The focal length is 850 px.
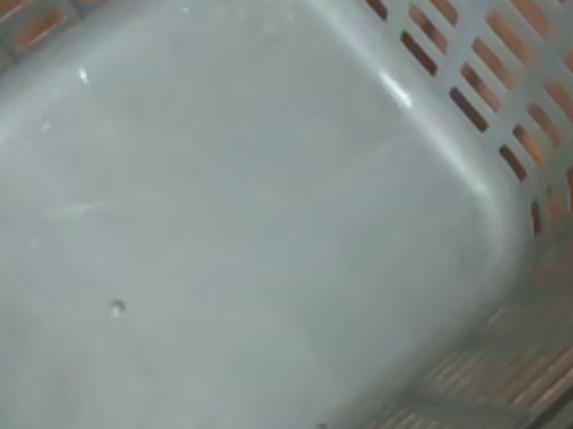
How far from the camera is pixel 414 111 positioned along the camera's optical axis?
1.418 ft

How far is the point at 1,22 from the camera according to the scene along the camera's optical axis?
1.319 feet

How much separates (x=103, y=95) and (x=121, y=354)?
125 mm

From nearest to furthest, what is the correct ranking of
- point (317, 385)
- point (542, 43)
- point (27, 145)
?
1. point (542, 43)
2. point (317, 385)
3. point (27, 145)

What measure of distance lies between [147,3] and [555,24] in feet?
0.68

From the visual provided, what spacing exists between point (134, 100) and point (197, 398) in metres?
0.15

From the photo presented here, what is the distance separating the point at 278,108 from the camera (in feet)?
1.42

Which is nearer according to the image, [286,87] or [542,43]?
[542,43]

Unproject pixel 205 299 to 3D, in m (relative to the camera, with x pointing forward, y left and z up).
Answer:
(0.411, 0.037, -0.041)

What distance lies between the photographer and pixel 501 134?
404 millimetres

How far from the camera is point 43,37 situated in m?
0.43

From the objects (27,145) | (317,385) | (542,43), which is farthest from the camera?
(27,145)

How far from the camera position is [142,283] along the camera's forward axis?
41.4 centimetres

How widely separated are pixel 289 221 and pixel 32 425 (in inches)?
5.88

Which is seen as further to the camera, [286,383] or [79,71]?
[79,71]

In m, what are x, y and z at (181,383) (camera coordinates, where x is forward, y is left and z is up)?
(0.402, 0.047, -0.079)

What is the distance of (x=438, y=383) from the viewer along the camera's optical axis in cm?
35.7

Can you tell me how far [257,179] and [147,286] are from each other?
73mm

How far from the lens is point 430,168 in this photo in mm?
425

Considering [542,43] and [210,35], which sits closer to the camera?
[542,43]

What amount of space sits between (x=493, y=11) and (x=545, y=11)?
29 mm

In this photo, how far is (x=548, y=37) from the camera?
333 millimetres

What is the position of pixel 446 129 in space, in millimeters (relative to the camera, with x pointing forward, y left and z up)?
(428, -81, 43)
